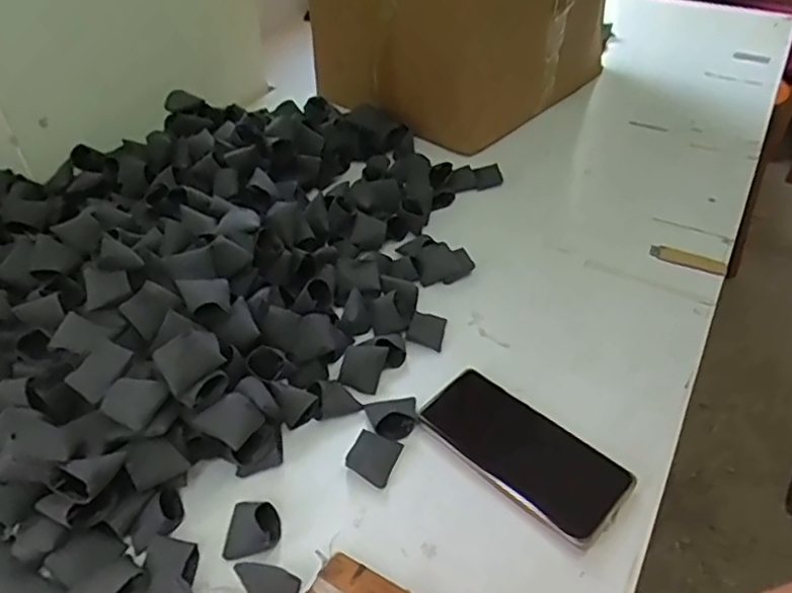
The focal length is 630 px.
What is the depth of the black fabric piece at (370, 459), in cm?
49.0
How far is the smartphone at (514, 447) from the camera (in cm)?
49.9
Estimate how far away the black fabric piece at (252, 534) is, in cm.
44.6
